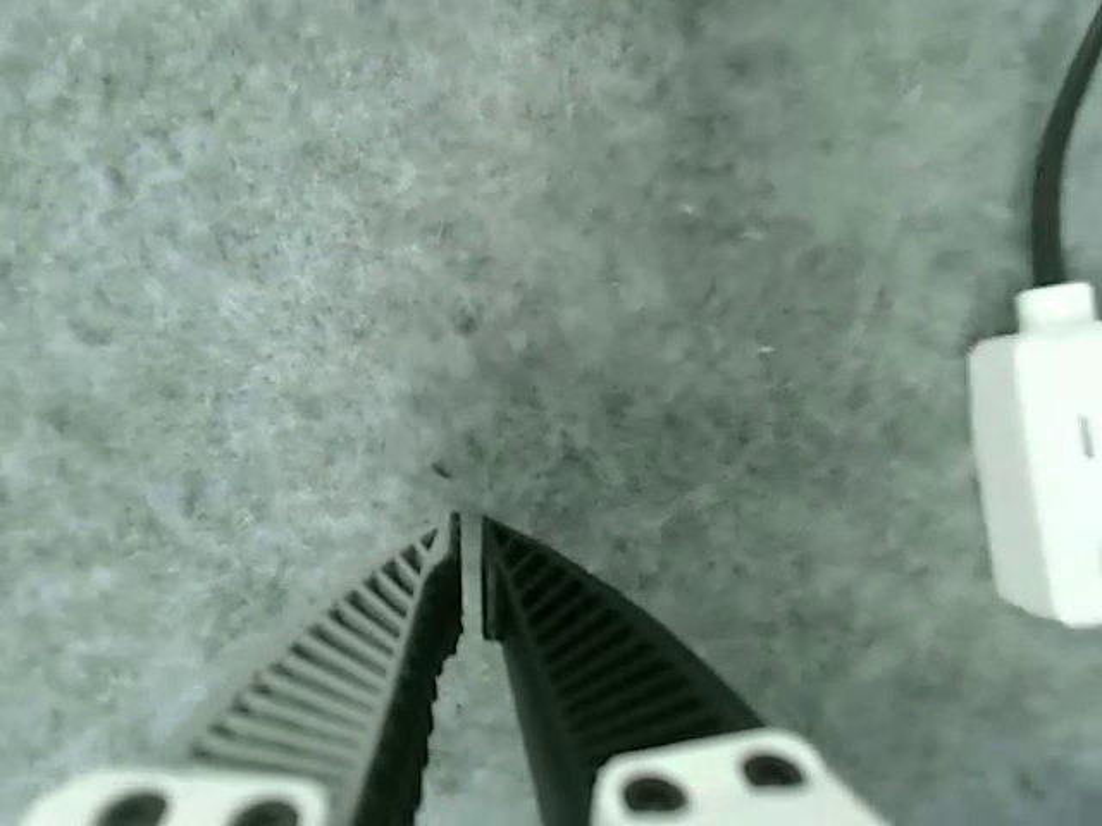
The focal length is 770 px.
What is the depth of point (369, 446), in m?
0.14
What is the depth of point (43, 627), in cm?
14.1
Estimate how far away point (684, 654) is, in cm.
9.1
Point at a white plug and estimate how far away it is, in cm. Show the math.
Pixel: (1035, 377)
Endpoints: (1035, 289), (1035, 613)
Size in the image = 613 - 289 = 324 px
Real size ≈ 5.6 cm
Distance = focal length × real size / size in the image = 770 × 5.6 / 324 = 13.3 cm
